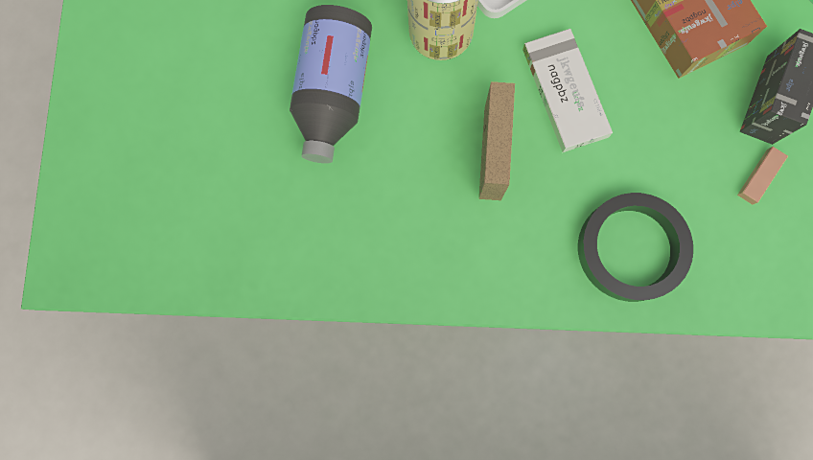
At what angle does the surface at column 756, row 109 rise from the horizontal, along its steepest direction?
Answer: about 90°
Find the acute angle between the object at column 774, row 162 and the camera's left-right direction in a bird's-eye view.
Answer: about 54°
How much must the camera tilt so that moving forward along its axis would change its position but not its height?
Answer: about 80°
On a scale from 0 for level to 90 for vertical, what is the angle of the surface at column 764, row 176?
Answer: about 0°
